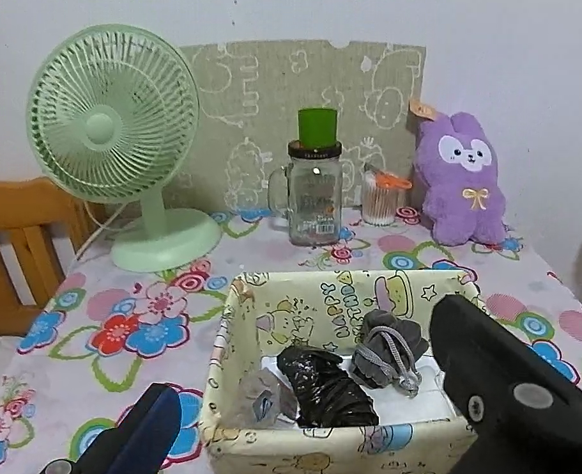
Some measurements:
### Distance from camera to the green desk fan located at column 117, row 142: does it exceed 20 centimeters?
Yes

### Compute the depth of the grey drawstring pouch located at column 388, row 351 in camera coordinates. Round it.
About 29 centimeters

### Find the depth of the crumpled black plastic bag located at column 328, row 389. Round it.
About 28 centimeters

### Who is nearer to the camera, the cotton-swab jar located at column 382, row 199 or the pale yellow fabric storage box located at column 334, row 460?
The pale yellow fabric storage box

### does the purple plush bunny located at column 462, row 180 exceed 100 centimeters in distance from the camera
No

